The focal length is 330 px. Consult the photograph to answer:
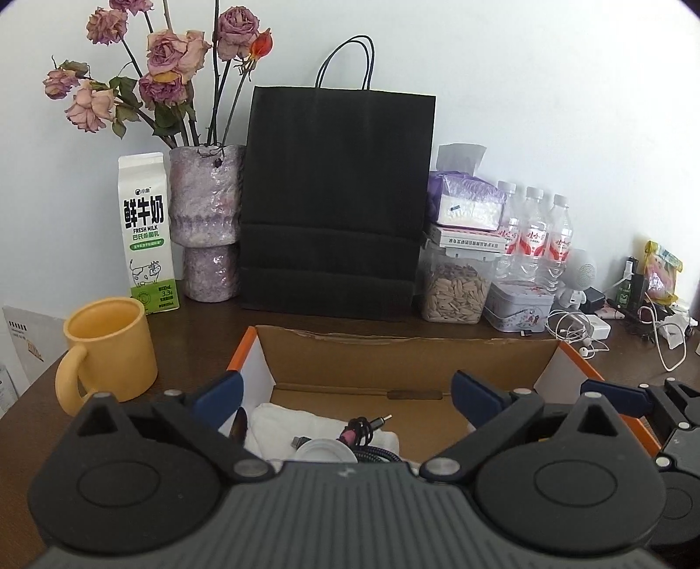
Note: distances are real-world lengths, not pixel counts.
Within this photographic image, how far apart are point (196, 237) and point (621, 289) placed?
0.865 m

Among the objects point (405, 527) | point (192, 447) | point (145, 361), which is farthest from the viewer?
point (145, 361)

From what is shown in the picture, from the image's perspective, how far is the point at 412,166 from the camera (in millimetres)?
403

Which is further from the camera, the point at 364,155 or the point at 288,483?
the point at 364,155

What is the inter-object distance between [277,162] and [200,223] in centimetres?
13.9

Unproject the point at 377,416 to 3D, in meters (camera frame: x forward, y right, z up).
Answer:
(0.292, 0.028, -0.116)

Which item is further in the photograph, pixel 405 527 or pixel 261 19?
pixel 261 19

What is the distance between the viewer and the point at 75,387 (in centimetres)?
19.7

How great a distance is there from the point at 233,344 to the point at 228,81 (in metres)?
0.429

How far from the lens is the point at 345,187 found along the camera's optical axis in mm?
423

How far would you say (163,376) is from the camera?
0.307 metres

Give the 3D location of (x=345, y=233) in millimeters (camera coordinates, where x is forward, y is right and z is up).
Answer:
(444, -2, 81)

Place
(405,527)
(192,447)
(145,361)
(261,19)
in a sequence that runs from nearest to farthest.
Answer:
(405,527) → (192,447) → (145,361) → (261,19)

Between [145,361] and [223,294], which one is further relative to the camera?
[223,294]

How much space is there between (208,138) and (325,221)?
0.675 ft

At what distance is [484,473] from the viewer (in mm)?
54

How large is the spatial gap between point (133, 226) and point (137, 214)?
17mm

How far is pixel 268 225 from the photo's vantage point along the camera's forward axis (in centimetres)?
44.3

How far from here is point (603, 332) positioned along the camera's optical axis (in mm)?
450

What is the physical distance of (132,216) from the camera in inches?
14.40

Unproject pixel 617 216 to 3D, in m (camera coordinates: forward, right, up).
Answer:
(0.530, 0.602, 0.168)

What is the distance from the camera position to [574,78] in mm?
426

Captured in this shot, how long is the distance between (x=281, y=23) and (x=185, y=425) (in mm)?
603
